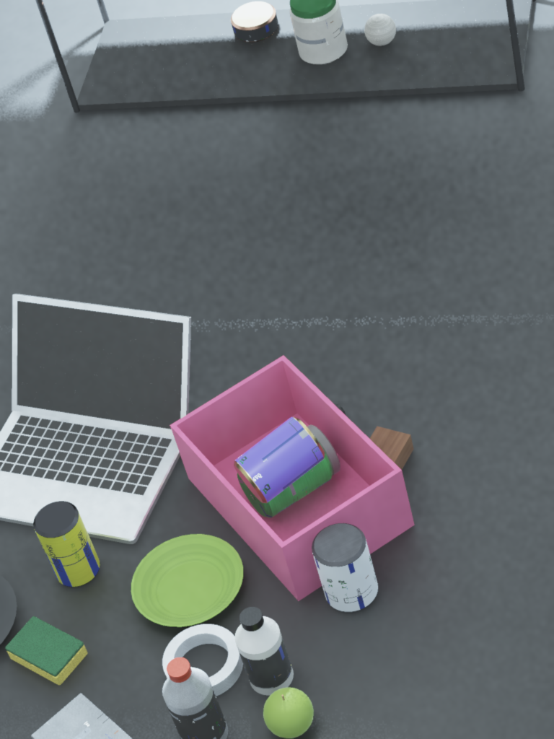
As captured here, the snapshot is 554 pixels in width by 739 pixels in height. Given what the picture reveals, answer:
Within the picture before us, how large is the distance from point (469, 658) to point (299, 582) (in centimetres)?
26.1

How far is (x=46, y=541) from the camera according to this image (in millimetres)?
2714

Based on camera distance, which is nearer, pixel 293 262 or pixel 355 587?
pixel 355 587

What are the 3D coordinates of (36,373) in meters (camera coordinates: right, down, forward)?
(-0.373, 0.006, 3.013)

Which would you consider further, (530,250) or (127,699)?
(530,250)

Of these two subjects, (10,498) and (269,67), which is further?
(269,67)

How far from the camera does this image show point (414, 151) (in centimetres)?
330.1

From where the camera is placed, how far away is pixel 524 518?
2713 millimetres

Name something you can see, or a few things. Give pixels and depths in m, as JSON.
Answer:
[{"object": "laptop", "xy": [92, 412], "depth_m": 2.986}, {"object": "can", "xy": [345, 567], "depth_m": 2.587}]

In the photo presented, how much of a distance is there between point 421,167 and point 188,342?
0.609 meters

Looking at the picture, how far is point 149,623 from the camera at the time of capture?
2716mm

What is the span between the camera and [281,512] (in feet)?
9.199

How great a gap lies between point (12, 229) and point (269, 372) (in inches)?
28.70

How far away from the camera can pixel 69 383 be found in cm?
299.2

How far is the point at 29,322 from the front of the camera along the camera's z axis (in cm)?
299.9

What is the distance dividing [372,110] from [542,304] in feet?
1.938

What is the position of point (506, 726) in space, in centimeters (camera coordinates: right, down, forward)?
(29.4, 45.7, 248.8)

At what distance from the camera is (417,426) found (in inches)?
113.00
